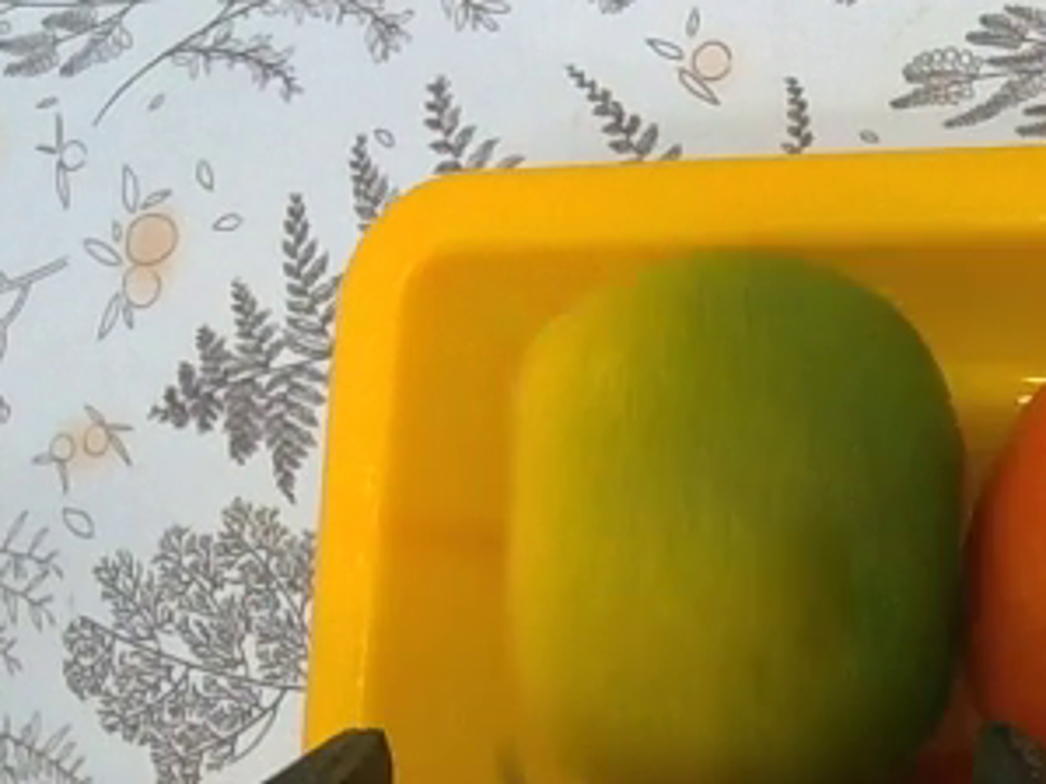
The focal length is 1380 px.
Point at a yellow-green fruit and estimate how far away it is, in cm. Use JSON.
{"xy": [736, 425], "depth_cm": 15.6}
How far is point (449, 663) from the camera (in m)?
0.20
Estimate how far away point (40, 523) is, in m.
0.29
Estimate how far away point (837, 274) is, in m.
0.17
